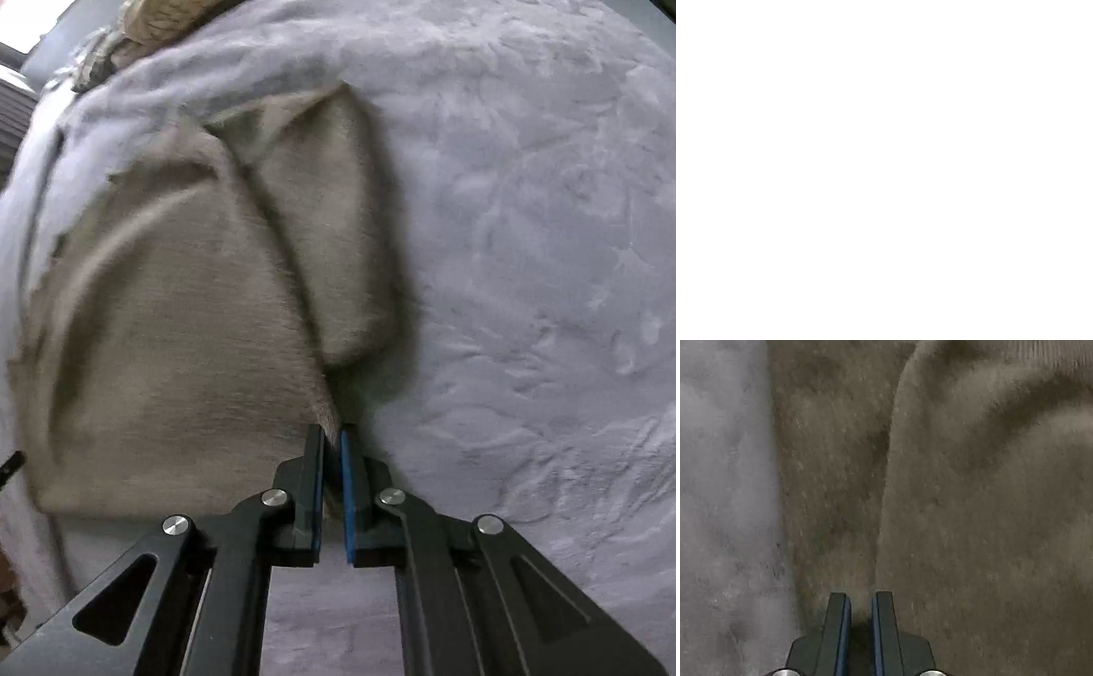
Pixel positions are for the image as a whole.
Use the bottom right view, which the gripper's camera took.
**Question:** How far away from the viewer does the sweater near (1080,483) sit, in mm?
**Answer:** I'd say 159mm.

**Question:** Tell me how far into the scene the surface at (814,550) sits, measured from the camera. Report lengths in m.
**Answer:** Maybe 0.137m.

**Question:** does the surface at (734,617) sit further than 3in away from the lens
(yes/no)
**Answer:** yes

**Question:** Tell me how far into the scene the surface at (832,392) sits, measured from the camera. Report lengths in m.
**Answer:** Somewhere near 0.153m.

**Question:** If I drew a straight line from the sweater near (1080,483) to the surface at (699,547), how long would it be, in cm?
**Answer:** They're about 16.3cm apart.

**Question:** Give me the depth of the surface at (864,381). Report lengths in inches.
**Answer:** It's about 6.1in away.

